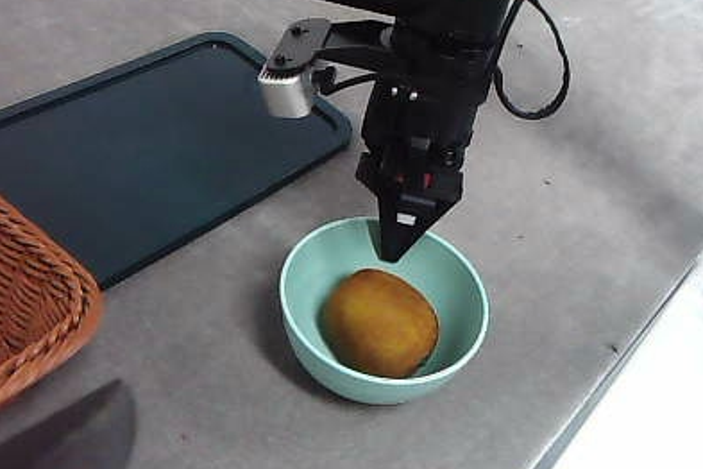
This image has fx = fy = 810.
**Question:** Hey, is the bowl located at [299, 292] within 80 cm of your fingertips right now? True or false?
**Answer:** true

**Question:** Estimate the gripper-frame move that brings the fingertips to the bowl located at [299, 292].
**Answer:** left by 8.4 cm; down by 14.7 cm; forward by 32.7 cm

